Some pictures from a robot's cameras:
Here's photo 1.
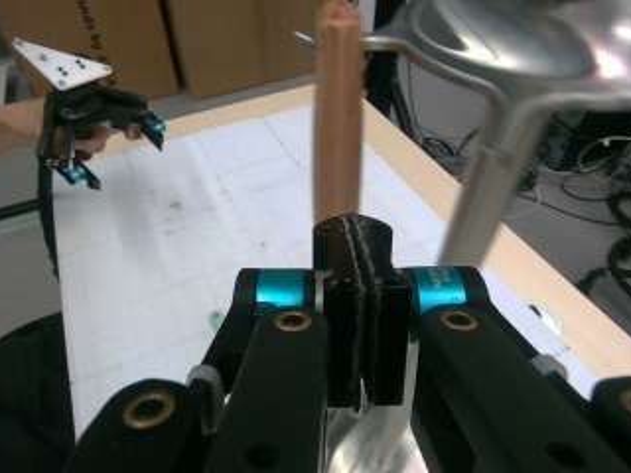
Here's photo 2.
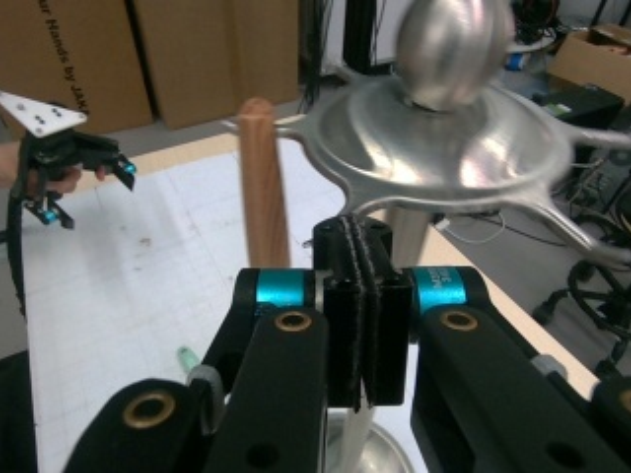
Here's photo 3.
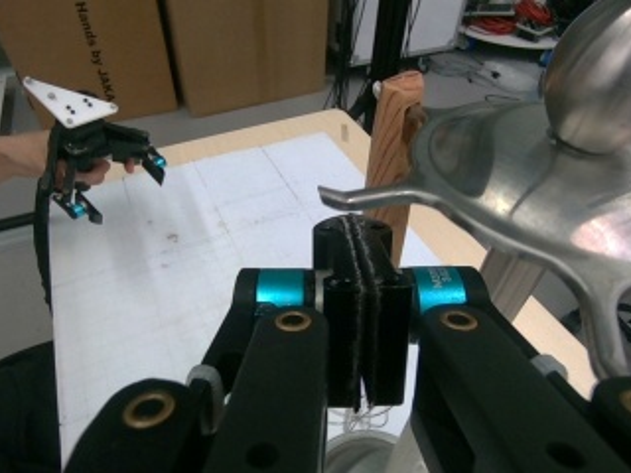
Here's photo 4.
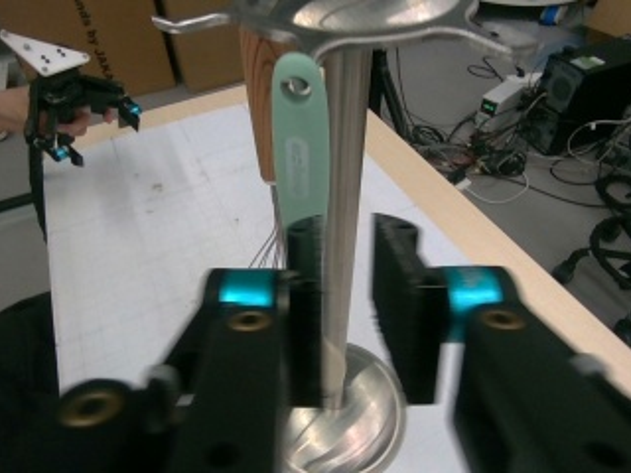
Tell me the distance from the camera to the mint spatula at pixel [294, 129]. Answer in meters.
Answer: 0.12 metres.
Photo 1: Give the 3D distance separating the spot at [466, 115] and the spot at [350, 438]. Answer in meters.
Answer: 1.86 metres.
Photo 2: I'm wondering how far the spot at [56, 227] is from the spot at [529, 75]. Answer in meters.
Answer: 2.72 metres.
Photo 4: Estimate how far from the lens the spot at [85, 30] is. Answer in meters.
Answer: 1.79 metres.
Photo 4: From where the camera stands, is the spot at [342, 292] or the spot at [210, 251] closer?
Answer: The spot at [342, 292].
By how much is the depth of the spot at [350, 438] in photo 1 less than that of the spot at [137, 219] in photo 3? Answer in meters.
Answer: 0.25 metres.
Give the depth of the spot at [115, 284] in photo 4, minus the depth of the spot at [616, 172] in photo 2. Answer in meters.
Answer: -1.02 metres.
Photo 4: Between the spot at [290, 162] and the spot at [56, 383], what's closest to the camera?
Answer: The spot at [290, 162].
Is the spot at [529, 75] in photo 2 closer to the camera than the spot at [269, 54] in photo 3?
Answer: No.
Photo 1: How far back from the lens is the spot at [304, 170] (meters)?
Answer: 0.69 metres.
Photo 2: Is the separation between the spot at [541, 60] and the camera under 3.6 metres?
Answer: Yes.
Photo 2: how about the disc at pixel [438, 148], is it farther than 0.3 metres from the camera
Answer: No.
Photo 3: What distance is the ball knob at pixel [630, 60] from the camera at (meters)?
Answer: 0.09 metres.
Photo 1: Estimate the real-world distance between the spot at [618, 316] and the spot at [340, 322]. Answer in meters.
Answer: 1.46 metres.
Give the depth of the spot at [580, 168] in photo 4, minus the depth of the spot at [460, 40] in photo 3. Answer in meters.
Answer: -0.97 metres.
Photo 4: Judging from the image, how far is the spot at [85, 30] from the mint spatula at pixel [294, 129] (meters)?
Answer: 2.12 metres.
